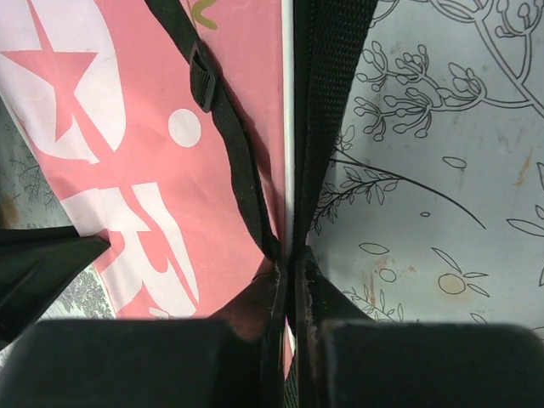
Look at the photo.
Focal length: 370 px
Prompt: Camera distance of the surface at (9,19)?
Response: 19.9cm

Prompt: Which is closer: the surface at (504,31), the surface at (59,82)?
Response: the surface at (504,31)

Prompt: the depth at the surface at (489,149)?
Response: 10.0cm

